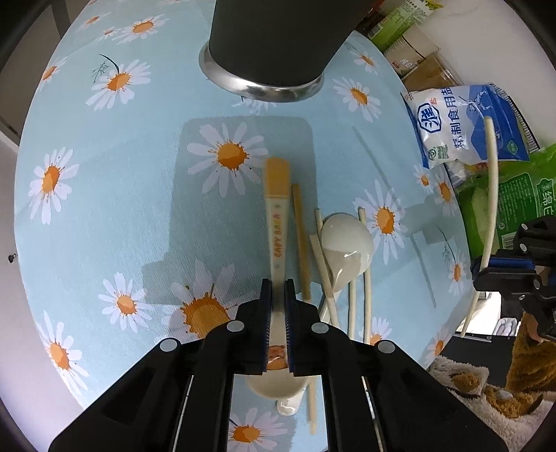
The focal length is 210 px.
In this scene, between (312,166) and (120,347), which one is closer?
(120,347)

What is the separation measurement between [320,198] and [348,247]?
40 mm

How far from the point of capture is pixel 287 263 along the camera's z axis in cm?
13.6

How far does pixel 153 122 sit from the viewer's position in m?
0.118

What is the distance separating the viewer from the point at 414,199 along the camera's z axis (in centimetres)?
18.5

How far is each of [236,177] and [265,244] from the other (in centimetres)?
4.7

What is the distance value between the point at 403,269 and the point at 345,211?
0.080 m

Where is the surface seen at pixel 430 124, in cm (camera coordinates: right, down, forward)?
(18.2, -13.0, 18.7)

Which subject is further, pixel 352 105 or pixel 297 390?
pixel 352 105

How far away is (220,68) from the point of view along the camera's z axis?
128mm

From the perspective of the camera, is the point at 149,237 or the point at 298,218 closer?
the point at 149,237

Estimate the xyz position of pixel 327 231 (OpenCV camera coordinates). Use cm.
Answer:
(3.1, -0.1, 13.8)

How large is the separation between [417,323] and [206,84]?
29.0 centimetres

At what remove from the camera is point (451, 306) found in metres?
0.196

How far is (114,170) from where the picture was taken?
4.21 inches

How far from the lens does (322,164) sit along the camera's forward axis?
0.154 metres

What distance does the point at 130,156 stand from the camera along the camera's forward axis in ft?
0.365

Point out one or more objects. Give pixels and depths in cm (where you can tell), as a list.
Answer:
- black utensil holder (274, 45)
- capybara spoon (277, 223): 12.6 cm
- plain white spoon (345, 240): 13.4 cm
